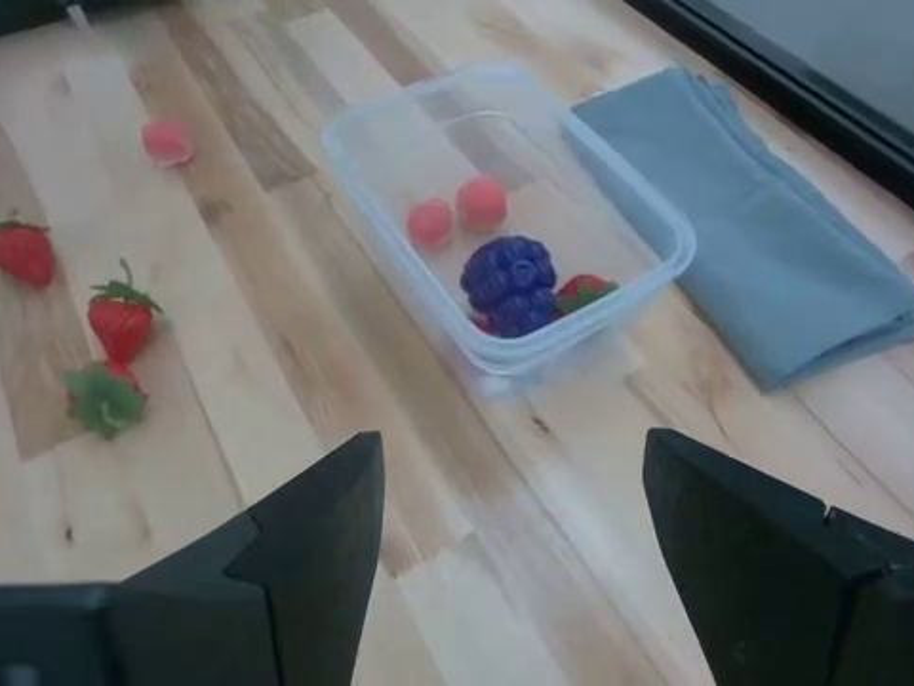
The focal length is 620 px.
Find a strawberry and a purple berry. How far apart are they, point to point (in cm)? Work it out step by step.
Strawberry: pixel (122, 307), depth ~ 32.6 cm
Purple berry: pixel (507, 279), depth ~ 31.1 cm
Offset across the image ~ 20.3 cm
Depth offset = 32.6 - 31.1 = 1.5 cm
Straight-line distance = sqrt(offset across the image**2 + depth offset**2) = sqrt(20.3**2 + 1.5**2) = 20.4 cm
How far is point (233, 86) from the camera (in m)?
0.474
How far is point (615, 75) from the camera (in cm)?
48.2
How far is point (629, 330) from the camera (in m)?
0.352
